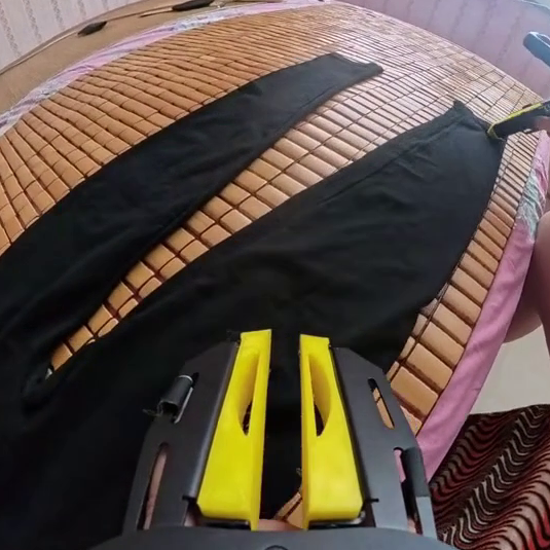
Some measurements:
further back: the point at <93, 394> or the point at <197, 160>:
the point at <197, 160>
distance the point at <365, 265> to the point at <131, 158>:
338 millimeters
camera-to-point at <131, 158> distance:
367 millimeters
